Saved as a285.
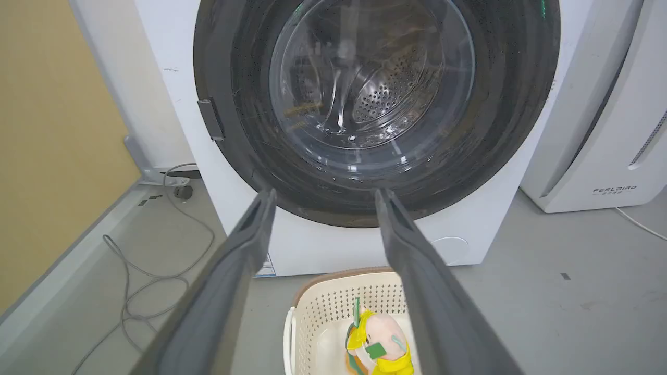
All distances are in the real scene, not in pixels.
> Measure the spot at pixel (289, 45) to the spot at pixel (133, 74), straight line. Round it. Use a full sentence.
In the real scene, the spot at pixel (289, 45) and the spot at pixel (133, 74) are separated by 80 cm, point to point.
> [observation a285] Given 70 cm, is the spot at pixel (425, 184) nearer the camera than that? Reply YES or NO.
YES
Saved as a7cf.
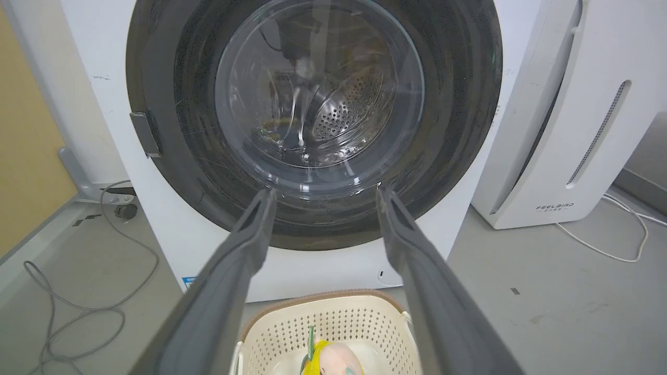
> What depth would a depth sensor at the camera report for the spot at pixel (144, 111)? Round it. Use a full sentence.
In this image, the depth of the spot at pixel (144, 111) is roughly 31 cm.
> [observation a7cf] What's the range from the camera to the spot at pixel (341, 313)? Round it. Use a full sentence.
The spot at pixel (341, 313) sits 50 cm from the camera.
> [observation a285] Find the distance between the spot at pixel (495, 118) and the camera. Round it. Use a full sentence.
The spot at pixel (495, 118) sits 37 cm from the camera.
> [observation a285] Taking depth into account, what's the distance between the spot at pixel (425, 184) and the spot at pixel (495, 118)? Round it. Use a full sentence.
The distance from the spot at pixel (425, 184) to the spot at pixel (495, 118) is 15 cm.
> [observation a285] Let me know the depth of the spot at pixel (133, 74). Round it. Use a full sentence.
The distance between the lens and the spot at pixel (133, 74) is 84 cm.
